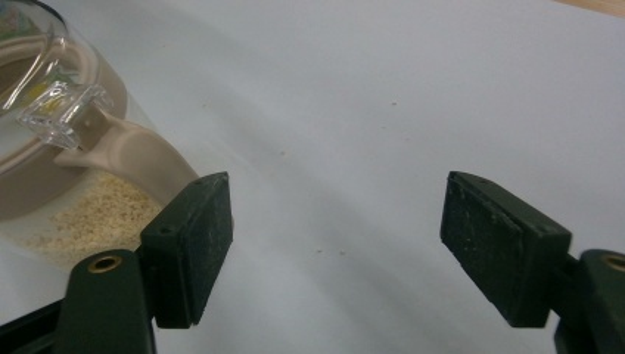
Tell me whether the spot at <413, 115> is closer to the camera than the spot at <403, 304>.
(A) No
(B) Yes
A
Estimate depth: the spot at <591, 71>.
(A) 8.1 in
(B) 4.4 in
A
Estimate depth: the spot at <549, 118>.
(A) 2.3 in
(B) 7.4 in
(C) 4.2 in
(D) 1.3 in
B
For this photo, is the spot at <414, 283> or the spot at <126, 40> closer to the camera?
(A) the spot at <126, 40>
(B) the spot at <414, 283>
B
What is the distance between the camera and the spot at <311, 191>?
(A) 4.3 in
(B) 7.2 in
B
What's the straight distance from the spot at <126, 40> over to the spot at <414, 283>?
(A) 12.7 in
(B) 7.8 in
A
